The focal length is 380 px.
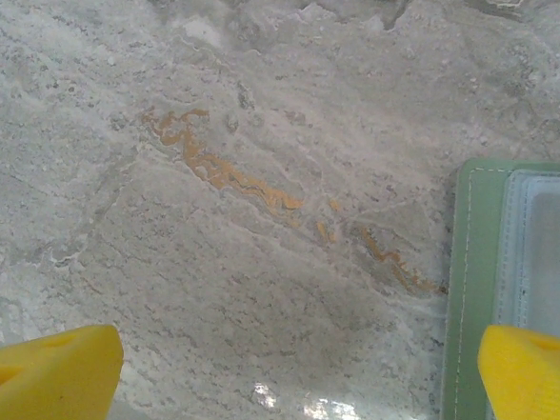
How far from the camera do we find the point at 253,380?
0.129 m

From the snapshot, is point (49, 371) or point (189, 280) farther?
point (189, 280)

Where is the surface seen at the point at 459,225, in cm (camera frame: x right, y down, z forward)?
(5.6, 0.5, 11.5)

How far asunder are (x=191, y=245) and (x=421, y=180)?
83mm

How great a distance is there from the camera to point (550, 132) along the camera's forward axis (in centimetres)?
10.9

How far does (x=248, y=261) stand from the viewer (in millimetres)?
132

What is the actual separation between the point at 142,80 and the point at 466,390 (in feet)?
0.516

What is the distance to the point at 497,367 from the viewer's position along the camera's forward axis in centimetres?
8.4

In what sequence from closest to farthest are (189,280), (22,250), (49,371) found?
(49,371), (189,280), (22,250)

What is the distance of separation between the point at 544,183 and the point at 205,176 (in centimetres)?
11.1

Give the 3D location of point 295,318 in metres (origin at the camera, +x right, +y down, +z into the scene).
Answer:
(0.005, 0.037, 0.127)

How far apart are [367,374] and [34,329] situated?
0.433 feet

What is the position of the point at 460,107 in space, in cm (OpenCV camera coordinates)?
(5.8, -3.3, 11.7)

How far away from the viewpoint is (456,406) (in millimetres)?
113

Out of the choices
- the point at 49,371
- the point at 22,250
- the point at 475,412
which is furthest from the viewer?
the point at 22,250

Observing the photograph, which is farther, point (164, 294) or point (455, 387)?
point (164, 294)

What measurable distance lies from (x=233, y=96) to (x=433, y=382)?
11.7 centimetres

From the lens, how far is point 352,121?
125mm

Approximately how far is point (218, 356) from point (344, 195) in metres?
0.072

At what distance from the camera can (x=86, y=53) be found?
155 mm

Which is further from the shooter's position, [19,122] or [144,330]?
[19,122]

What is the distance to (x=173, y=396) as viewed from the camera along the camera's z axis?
0.137 metres

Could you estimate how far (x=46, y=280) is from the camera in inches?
6.05
